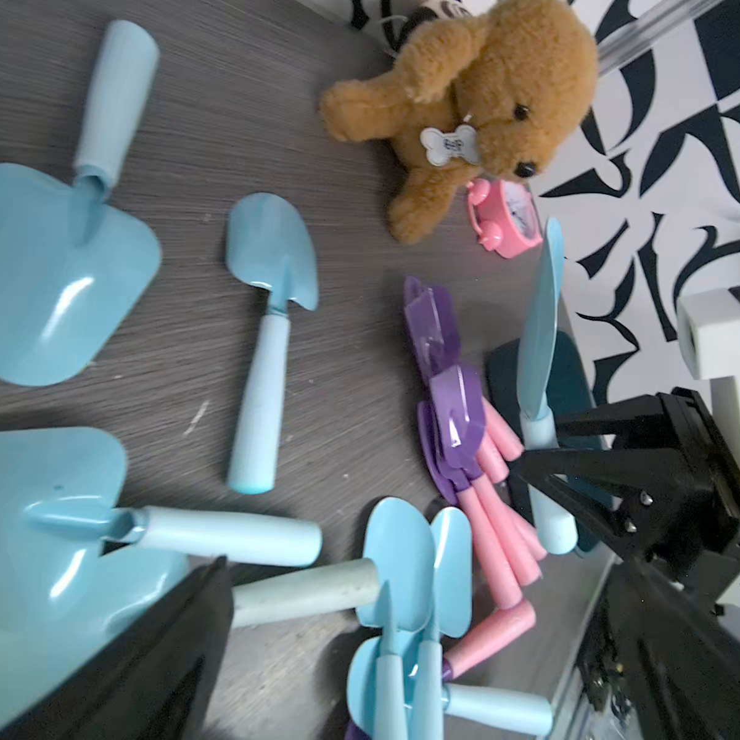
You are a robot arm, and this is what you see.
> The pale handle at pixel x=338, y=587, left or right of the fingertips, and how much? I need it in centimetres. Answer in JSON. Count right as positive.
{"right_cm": -4.4}
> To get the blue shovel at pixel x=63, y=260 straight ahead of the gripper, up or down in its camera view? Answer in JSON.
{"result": "up"}
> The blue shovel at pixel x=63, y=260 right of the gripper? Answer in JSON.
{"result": false}
